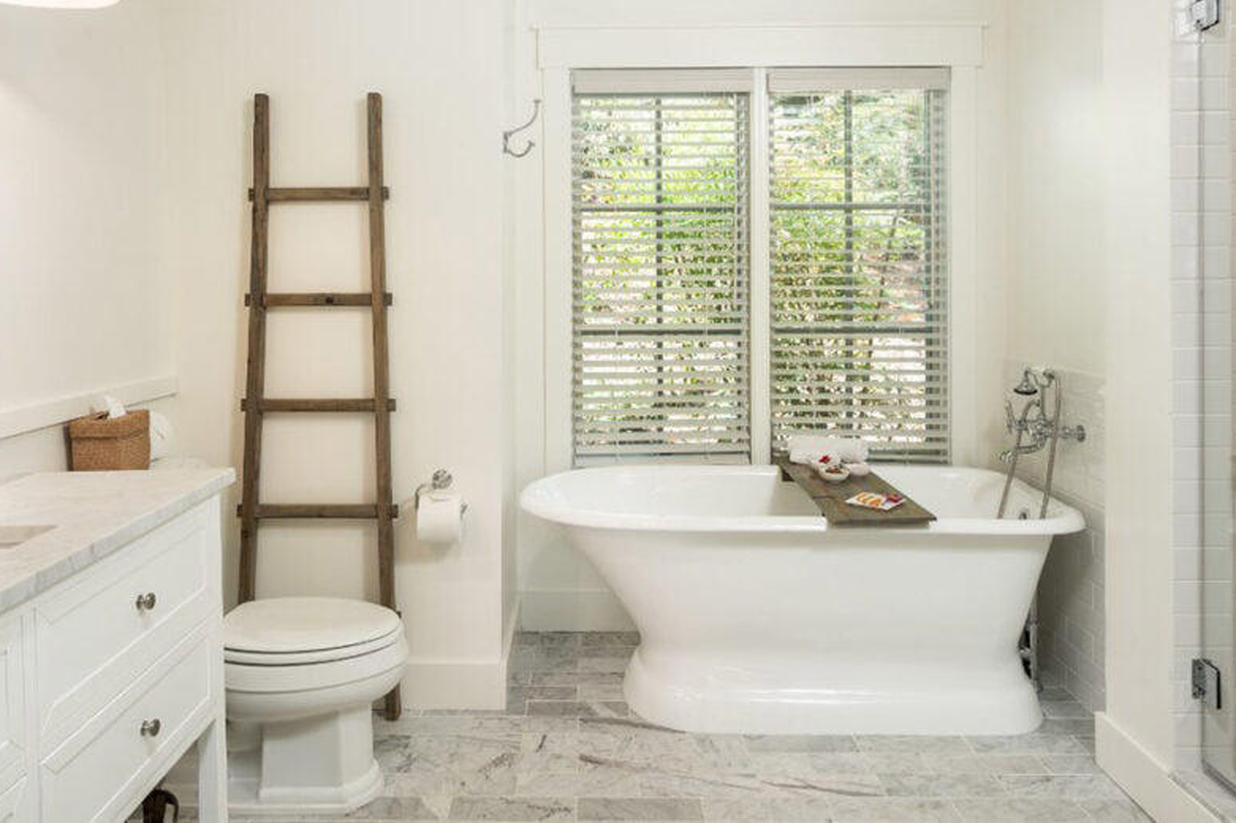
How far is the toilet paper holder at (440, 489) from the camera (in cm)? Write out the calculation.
Endpoints: (412, 504), (468, 504)
Actual span ≈ 17.3 cm
Apparent span = 468 - 412 = 56 px
Focal length ≈ 1030 px
Distance from the camera = focal length · actual span / apparent span = 1030 · 17.3 / 56 = 318.2 cm
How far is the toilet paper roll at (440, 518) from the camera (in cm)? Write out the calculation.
Endpoints: (441, 491), (441, 545)
Actual span ≈ 16.0 cm
Apparent span = 545 - 491 = 54 px
Distance from the camera = focal length · actual span / apparent span = 1030 · 16.0 / 54 = 305.2 cm
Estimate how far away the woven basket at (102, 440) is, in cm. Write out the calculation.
Endpoints: (64, 438), (151, 438)
Actual span ≈ 21.5 cm
Apparent span = 151 - 64 = 87 px
Distance from the camera = focal length · actual span / apparent span = 1030 · 21.5 / 87 = 254.5 cm
